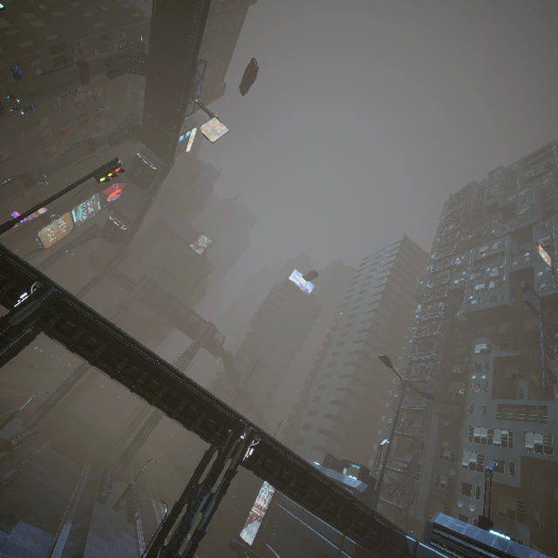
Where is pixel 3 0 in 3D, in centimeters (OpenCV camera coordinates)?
(-2912, -2939, 2944)

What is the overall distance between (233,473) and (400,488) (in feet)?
93.3

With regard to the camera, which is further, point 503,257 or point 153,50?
point 503,257

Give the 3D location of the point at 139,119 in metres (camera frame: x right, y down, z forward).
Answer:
(-20.69, -23.53, 41.25)

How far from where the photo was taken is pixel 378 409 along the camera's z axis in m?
58.8

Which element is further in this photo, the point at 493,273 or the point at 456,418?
the point at 493,273

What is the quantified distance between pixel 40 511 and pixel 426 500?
39.1 m

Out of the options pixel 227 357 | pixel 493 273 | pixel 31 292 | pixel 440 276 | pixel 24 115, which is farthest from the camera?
pixel 227 357

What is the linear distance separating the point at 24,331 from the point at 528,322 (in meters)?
51.9

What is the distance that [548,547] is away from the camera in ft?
85.0

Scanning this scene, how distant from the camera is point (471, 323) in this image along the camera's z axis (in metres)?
43.0

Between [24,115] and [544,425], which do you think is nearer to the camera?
[544,425]

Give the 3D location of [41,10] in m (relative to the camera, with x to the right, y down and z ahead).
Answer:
(-25.60, -28.98, 30.06)

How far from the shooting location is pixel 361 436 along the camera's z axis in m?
56.1

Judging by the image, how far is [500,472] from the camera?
2870 centimetres

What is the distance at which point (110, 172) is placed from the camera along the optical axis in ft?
69.8

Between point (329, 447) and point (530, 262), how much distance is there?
4350cm

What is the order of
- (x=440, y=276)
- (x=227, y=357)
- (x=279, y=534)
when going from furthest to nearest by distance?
(x=227, y=357), (x=440, y=276), (x=279, y=534)

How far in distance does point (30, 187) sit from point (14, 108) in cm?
1089

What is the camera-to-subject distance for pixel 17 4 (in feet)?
95.0

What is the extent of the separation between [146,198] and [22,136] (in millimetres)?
16944

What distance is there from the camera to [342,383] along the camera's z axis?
58.9 metres

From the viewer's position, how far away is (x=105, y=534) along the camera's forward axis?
82.6 ft
